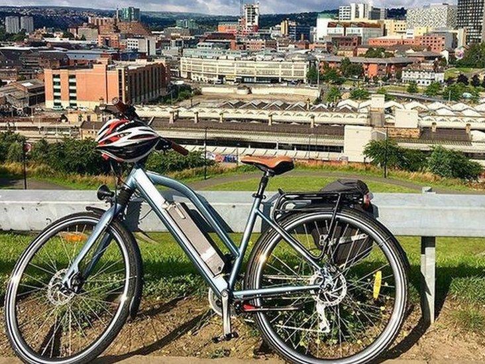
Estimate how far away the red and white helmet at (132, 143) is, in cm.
191.5
